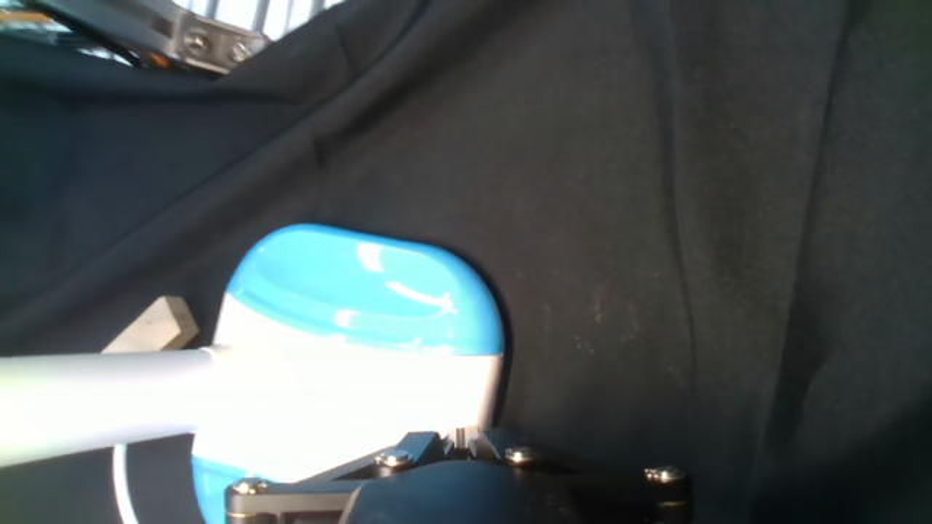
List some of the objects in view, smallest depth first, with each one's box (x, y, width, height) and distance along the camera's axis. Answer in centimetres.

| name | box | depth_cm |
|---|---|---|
| black cloth | [0, 0, 932, 523] | 27.2 |
| blue and white lamp | [0, 226, 502, 298] | 30.8 |
| beige wooden block | [103, 297, 95, 57] | 36.6 |

